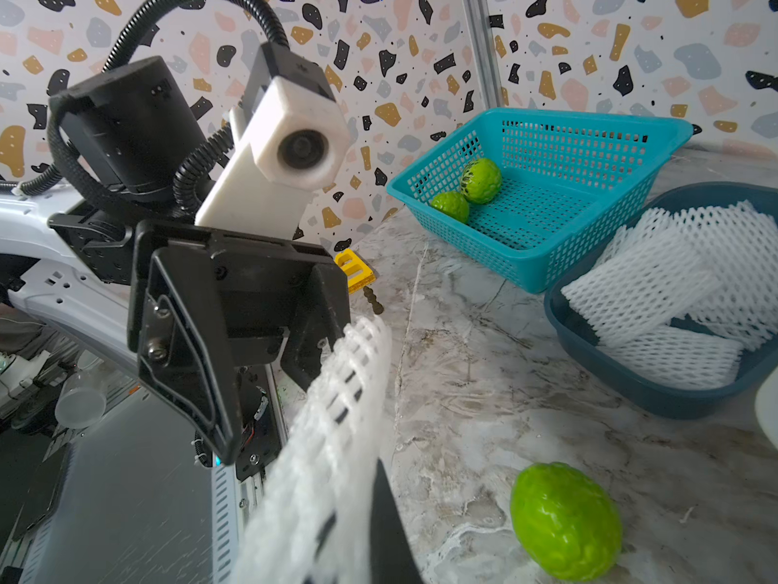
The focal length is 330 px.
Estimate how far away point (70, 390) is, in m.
0.727
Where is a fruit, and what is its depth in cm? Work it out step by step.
Location: (562, 509)
Endpoints: (530, 554), (600, 487)
Size in pixels = sqrt((600 - 530)^2 + (554 - 487)^2) = 97 px
Physical size: about 7.0 cm
Depth = focal length * physical size / size in pixels = 330 * 7.0 / 97 = 23.8 cm
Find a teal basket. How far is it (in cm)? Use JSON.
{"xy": [578, 163], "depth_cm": 50.7}
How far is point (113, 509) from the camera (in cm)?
54.1
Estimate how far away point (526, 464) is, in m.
0.323
